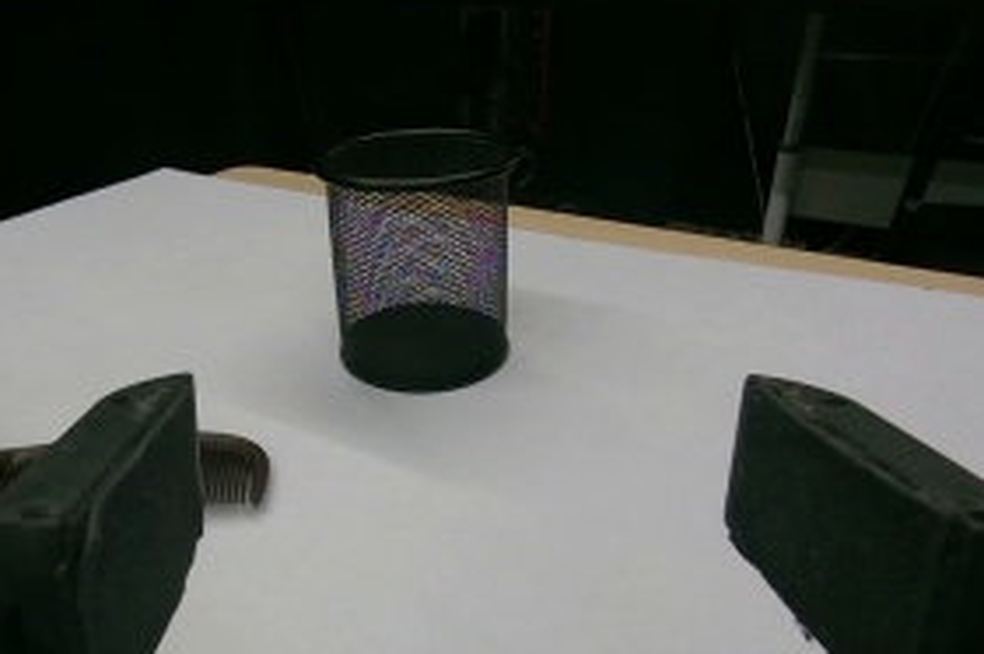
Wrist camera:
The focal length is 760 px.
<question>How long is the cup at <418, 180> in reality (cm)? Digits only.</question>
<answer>12.2</answer>
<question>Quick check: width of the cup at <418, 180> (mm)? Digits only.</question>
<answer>75</answer>
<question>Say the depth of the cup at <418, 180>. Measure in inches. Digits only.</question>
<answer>11.7</answer>
